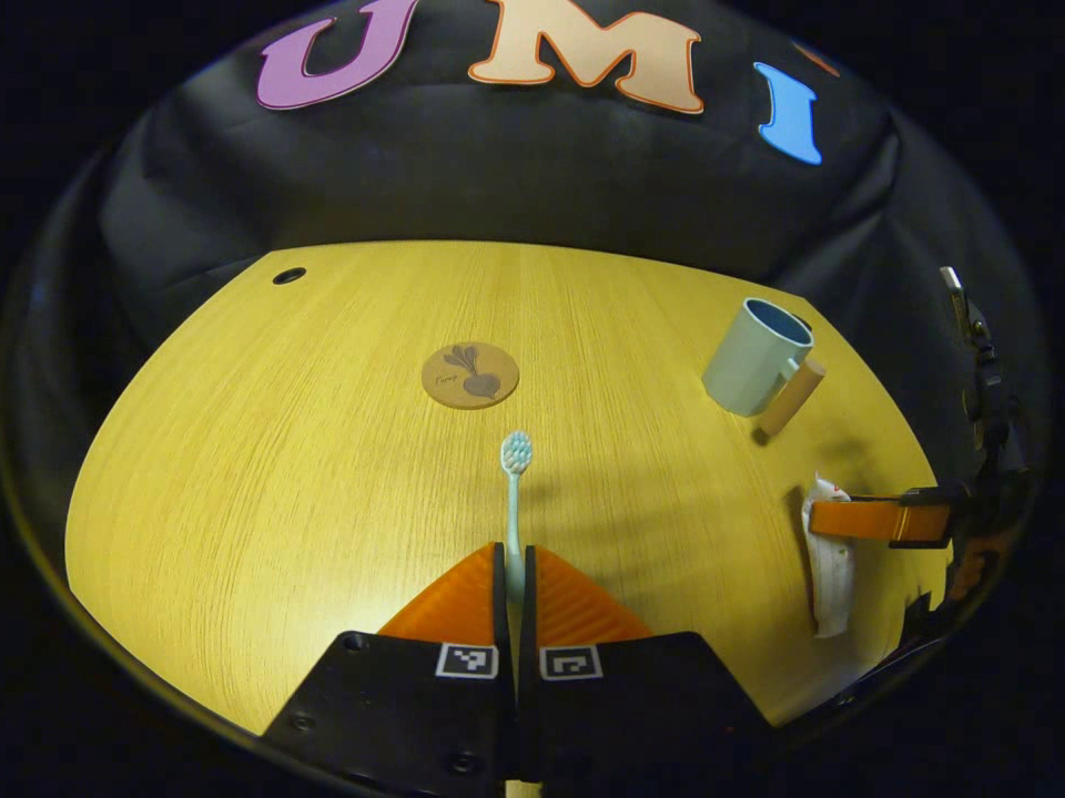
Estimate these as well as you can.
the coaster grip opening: 80 mm
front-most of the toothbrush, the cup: the toothbrush
